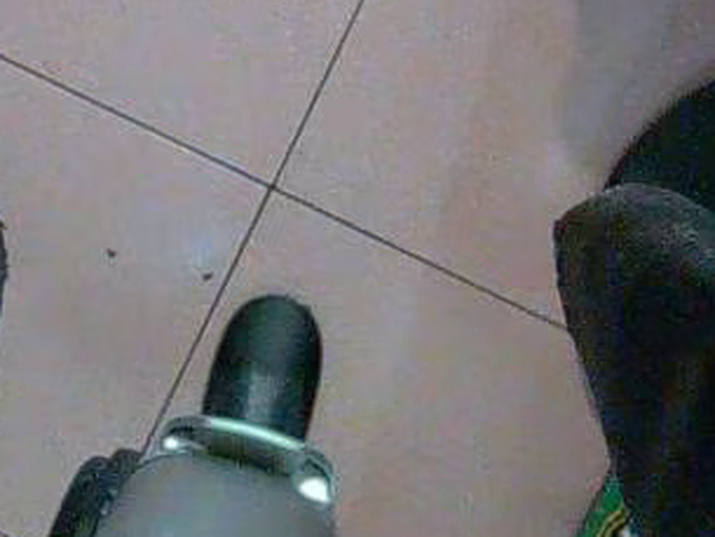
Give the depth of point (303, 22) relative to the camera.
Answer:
64 cm.
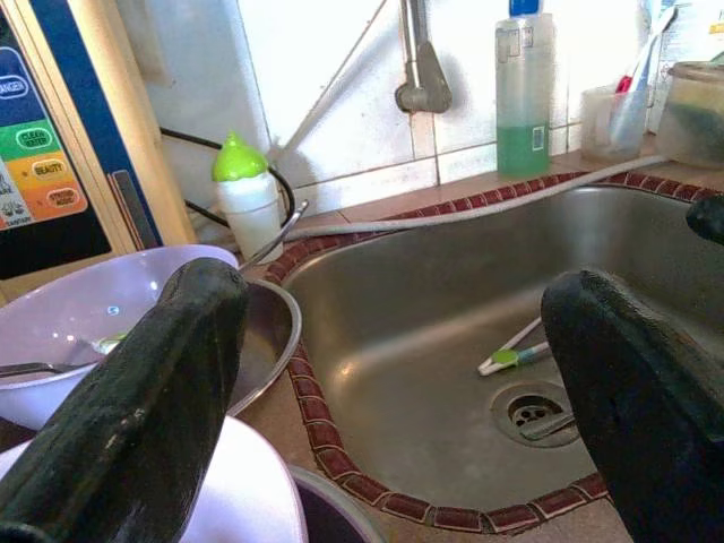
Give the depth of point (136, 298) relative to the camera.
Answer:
30 cm.
